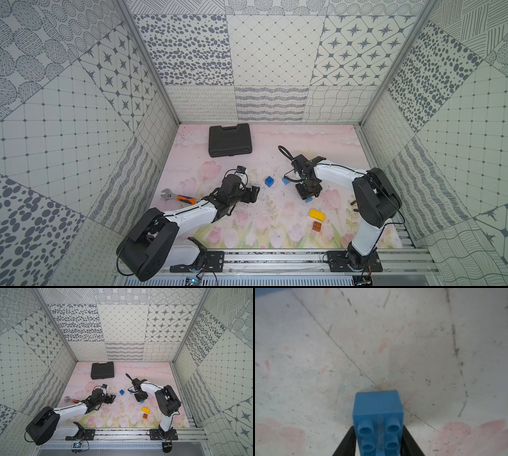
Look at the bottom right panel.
From the wrist cam's viewpoint, getting the tool on the longer light blue brick located at (x=378, y=409) means going up.
